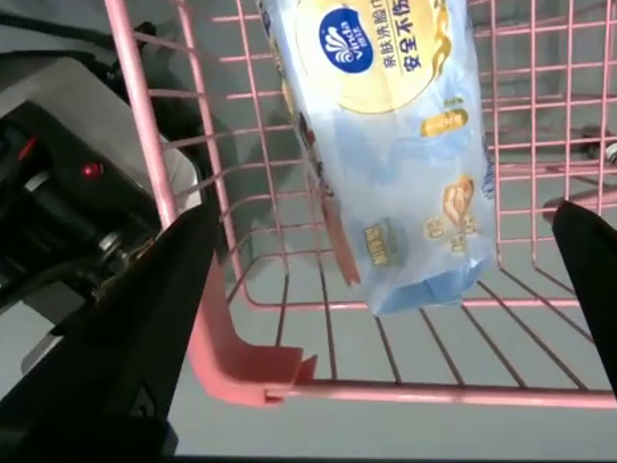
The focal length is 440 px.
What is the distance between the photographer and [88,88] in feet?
2.180

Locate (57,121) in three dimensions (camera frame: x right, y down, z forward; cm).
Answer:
(-37.6, -16.6, 69.3)

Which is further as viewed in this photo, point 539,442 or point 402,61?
point 539,442

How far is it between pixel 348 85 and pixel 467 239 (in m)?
0.084

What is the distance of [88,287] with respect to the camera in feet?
2.893

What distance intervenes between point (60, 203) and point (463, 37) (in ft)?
2.488

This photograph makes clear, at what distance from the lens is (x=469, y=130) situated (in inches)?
7.06

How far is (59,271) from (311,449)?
0.607 metres

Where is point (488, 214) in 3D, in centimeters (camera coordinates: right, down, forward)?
(8.1, -0.8, 19.1)

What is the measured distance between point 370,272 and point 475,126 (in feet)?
0.255

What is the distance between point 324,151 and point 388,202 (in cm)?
3.5

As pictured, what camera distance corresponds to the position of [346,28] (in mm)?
173

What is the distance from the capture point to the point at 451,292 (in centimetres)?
19.9

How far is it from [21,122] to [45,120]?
4.5 cm

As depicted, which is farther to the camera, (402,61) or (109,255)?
(109,255)

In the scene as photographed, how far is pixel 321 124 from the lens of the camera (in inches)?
7.19

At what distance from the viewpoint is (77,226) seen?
777mm

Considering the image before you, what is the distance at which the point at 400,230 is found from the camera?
0.617 feet

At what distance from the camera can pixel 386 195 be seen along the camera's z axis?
18.5 centimetres

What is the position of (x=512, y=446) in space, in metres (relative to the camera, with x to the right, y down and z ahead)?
(0.426, 0.450, 0.875)

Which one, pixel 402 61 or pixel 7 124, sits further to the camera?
pixel 7 124
